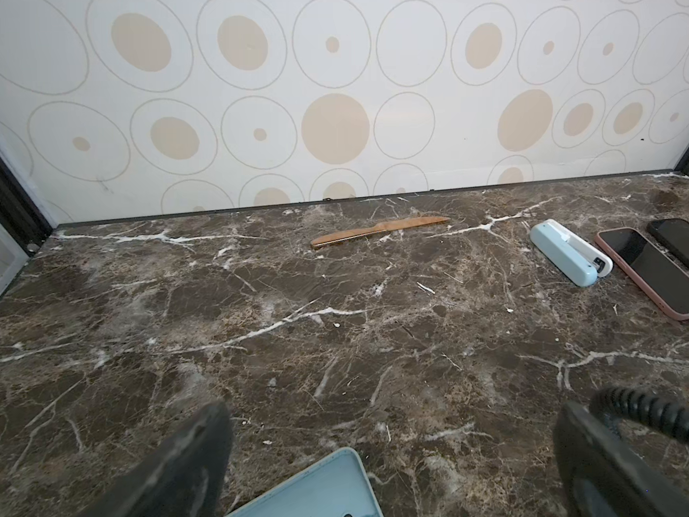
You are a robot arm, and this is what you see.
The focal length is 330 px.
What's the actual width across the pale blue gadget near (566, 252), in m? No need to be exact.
Something like 0.05 metres.
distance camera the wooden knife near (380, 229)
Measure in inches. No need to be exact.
It's roughly 19 inches from the lens.
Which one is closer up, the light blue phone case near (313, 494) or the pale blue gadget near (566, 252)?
The light blue phone case is the nearer one.
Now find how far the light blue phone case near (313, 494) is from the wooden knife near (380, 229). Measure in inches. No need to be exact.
The distance is about 12 inches.
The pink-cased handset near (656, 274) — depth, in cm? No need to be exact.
Close to 44 centimetres.
